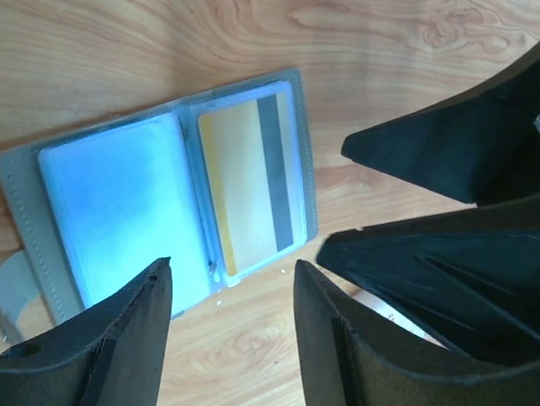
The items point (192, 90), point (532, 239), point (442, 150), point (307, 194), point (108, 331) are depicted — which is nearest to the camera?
point (108, 331)

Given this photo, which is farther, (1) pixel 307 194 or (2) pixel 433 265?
(1) pixel 307 194

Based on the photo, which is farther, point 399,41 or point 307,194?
point 399,41

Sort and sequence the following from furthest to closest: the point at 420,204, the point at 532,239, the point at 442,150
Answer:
the point at 420,204
the point at 442,150
the point at 532,239

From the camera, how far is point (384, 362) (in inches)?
2.65

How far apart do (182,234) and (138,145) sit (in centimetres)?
4.8

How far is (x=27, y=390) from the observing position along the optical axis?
43 millimetres

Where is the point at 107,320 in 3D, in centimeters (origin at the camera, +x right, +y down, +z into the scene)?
(-3.4, 2.4, 8.6)

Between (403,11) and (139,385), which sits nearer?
(139,385)

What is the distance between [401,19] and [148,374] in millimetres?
273

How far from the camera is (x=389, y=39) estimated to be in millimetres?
287

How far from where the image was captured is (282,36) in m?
0.230

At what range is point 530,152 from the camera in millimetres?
214

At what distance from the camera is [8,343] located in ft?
0.557

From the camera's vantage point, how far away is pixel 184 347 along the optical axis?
23.1 cm

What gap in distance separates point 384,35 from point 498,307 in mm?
195

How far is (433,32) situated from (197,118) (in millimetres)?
207

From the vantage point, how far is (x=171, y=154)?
19.4 centimetres

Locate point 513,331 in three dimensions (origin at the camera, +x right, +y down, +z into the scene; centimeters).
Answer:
(8.4, 4.5, 15.4)

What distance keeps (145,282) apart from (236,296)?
14.1 cm

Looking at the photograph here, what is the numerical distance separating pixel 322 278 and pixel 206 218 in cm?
10.0

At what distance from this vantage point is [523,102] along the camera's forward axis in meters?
0.210

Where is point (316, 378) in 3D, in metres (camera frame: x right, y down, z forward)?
(0.011, 0.042, 0.103)
